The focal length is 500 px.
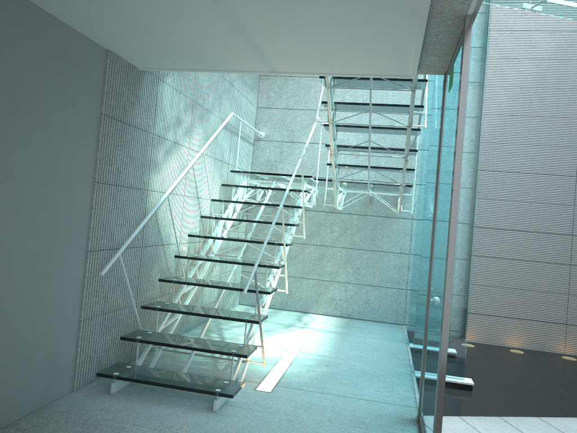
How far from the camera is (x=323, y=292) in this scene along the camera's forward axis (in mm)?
5887

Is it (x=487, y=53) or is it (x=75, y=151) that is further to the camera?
(x=487, y=53)

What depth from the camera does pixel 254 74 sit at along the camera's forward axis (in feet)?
19.5

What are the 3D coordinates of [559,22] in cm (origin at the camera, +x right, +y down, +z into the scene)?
(293, -191, 539)

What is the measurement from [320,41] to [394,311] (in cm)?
396

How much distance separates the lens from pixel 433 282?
272cm

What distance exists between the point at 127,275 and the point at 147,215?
0.43 m

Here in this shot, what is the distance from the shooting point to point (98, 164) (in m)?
2.93

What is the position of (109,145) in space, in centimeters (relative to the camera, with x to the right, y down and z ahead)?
(-109, -32, 303)

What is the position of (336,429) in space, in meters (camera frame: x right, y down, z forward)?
(0.25, 1.23, 2.67)

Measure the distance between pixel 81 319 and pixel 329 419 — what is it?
60.3 inches

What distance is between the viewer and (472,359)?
464cm

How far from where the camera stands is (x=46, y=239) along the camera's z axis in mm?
2560

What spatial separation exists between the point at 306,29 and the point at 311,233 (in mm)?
3791

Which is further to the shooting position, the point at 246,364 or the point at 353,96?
the point at 353,96

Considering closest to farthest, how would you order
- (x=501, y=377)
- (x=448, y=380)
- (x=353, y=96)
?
(x=448, y=380), (x=501, y=377), (x=353, y=96)

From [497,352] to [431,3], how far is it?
406cm

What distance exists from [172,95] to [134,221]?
1.05 m

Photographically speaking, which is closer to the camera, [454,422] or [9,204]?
[9,204]

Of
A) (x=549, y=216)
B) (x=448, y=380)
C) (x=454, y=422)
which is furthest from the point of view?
(x=549, y=216)

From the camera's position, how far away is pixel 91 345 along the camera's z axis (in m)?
3.02

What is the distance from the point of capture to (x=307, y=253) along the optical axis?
5949 millimetres

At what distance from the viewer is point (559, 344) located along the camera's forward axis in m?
5.22
